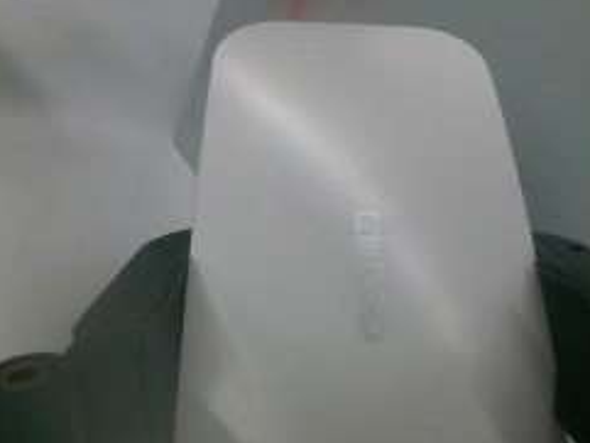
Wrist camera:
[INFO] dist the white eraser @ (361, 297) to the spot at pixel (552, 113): 91 millimetres
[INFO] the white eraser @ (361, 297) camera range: 83 millimetres
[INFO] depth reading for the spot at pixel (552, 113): 140 millimetres
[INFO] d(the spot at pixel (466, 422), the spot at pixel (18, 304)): 184 millimetres
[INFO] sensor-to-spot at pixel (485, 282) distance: 85 millimetres
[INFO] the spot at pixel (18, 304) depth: 206 millimetres
